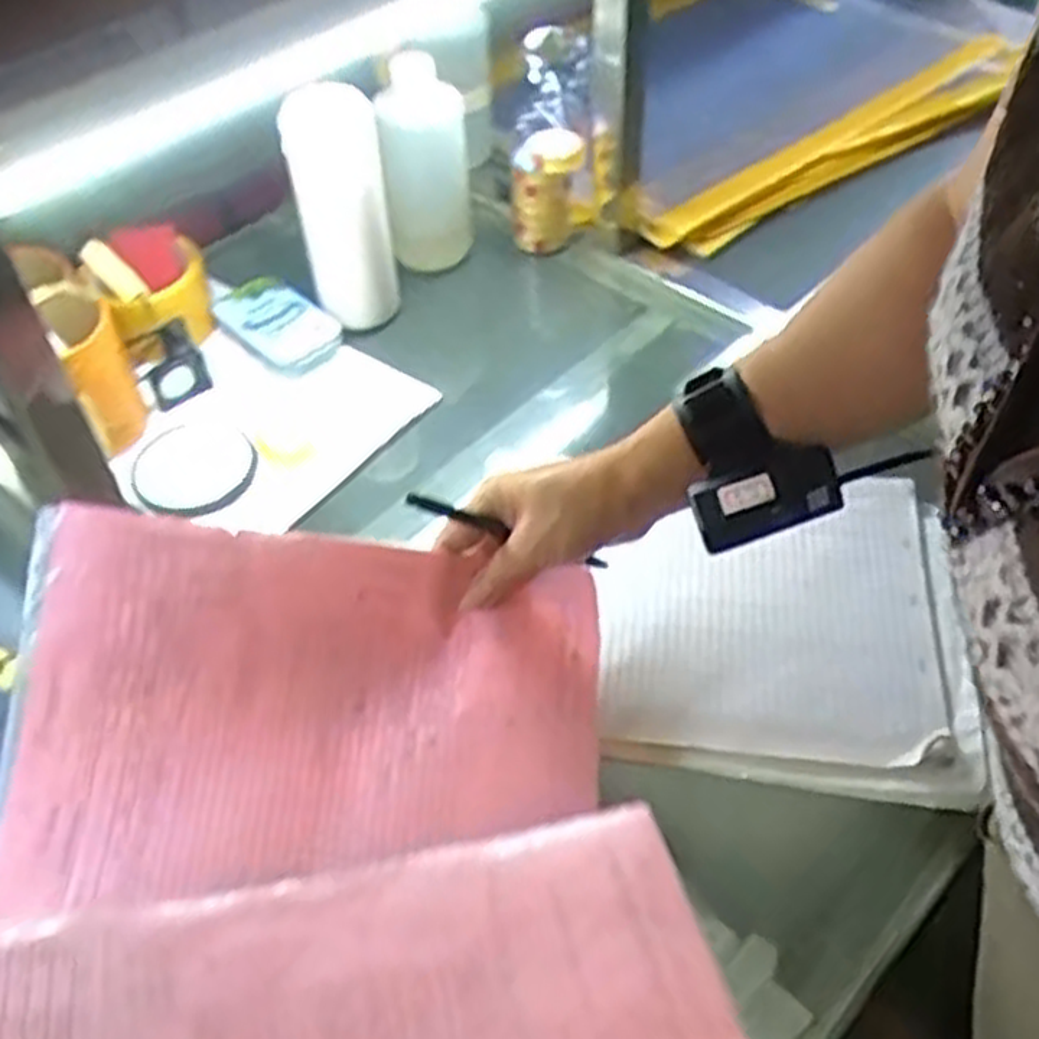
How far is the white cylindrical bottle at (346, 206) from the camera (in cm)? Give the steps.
Opposite edges: (318, 81), (362, 332)
Real span ≈ 19.9 cm
Apparent span = √((362 − 318)² + (332 − 81)²) = 255 px
Focal length ≈ 1030 px
Distance = focal length × real span / apparent span = 1030 × 19.9 / 255 = 80.4 cm
